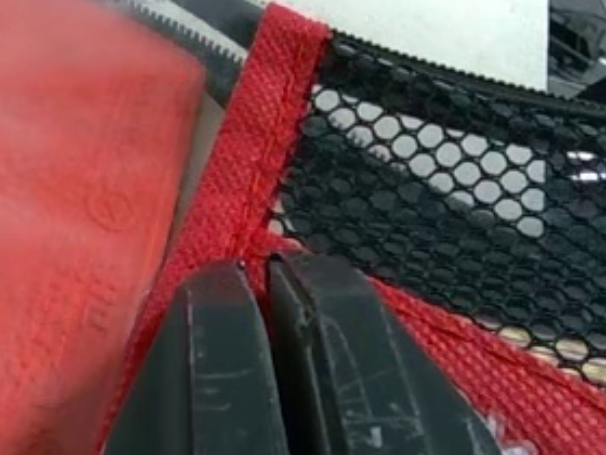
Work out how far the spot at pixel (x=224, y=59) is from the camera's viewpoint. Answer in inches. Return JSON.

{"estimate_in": 5.3}

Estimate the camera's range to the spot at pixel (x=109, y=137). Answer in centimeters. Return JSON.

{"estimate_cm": 12.0}

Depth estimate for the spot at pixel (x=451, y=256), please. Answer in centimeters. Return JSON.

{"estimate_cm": 12.3}

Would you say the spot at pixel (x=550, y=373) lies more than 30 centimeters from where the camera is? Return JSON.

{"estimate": false}

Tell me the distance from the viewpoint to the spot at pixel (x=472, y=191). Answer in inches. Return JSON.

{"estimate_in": 5.1}

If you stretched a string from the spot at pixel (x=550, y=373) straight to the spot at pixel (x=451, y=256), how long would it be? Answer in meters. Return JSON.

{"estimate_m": 0.020}

